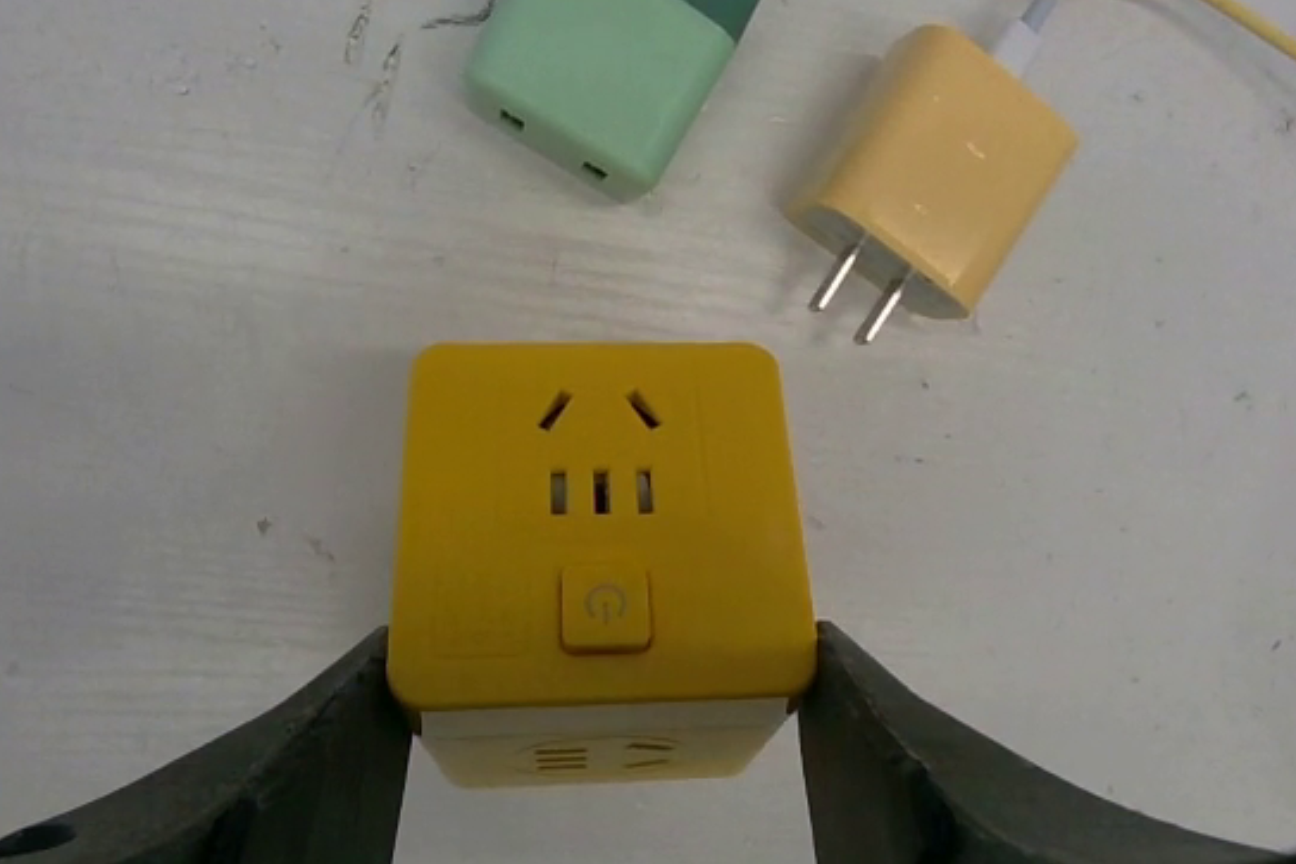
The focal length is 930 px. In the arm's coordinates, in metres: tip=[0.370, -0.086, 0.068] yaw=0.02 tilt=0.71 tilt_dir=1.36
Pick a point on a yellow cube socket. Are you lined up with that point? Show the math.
Yellow cube socket: pixel (596, 527)
Spot straight below the gripper: (614, 634)
Gap right in the image ~ -0.004 m
Gap up in the image ~ 0.020 m
Image right, in the arm's axes = (cos(yaw), sin(yaw)) = (cos(0.02), sin(0.02)) = (1.000, 0.020)
Image up, in the arm's axes = (-sin(yaw), cos(yaw)) = (-0.020, 1.000)
Move = gap right * image right + gap up * image up = -0.004 * (1.000, 0.020) + 0.020 * (-0.020, 1.000) = (-0.004, 0.020) m
Goal = tip + move = (0.370, -0.086) + (-0.004, 0.020) = (0.366, -0.066) m
Distance to move = sqrt((-0.004)**2 + 0.020**2) = 0.02040 m
Lined up (within 0.02 m)? 0.02040 >= 0.02, so no
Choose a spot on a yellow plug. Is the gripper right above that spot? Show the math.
Yellow plug: pixel (937, 170)
Spot straight below the gripper: (614, 634)
Gap right in the image ~ 0.069 m
Gap up in the image ~ 0.080 m
Image right, in the arm's axes = (cos(yaw), sin(yaw)) = (cos(0.02), sin(0.02)) = (1.000, 0.020)
Image up, in the arm's axes = (-sin(yaw), cos(yaw)) = (-0.020, 1.000)
Move = gap right * image right + gap up * image up = 0.069 * (1.000, 0.020) + 0.080 * (-0.020, 1.000) = (0.067, 0.081) m
Goal = tip + move = (0.370, -0.086) + (0.067, 0.081) = (0.437, -0.005) m
Distance to move = sqrt(0.067**2 + 0.081**2) = 0.105 m
Lined up (within 0.02 m)? 0.105 >= 0.02, so no
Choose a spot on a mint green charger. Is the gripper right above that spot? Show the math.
Mint green charger: pixel (613, 48)
Spot straight below the gripper: (614, 634)
Gap right in the image ~ 0.005 m
Gap up in the image ~ 0.098 m
Image right, in the arm's axes = (cos(yaw), sin(yaw)) = (cos(0.02), sin(0.02)) = (1.000, 0.020)
Image up, in the arm's axes = (-sin(yaw), cos(yaw)) = (-0.020, 1.000)
Move = gap right * image right + gap up * image up = 0.005 * (1.000, 0.020) + 0.098 * (-0.020, 1.000) = (0.003, 0.098) m
Goal = tip + move = (0.370, -0.086) + (0.003, 0.098) = (0.373, 0.012) m
Distance to move = sqrt(0.003**2 + 0.098**2) = 0.098 m
Lined up (within 0.02 m)? 0.098 >= 0.02, so no
